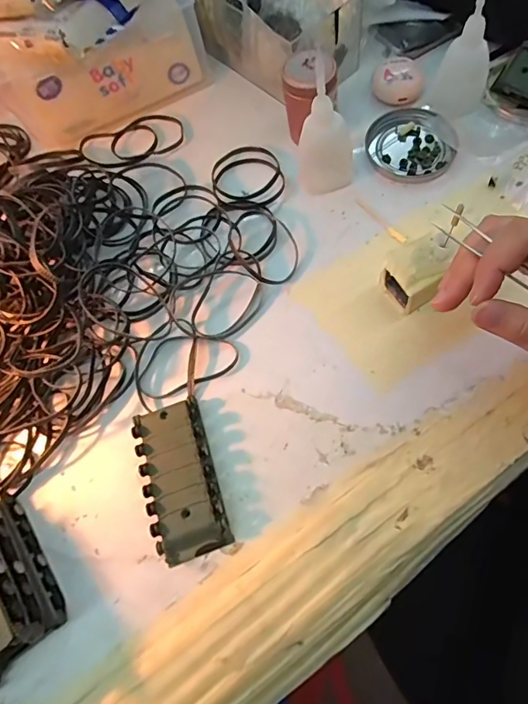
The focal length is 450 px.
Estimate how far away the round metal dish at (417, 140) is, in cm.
40.8
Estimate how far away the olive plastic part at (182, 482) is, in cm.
29.6
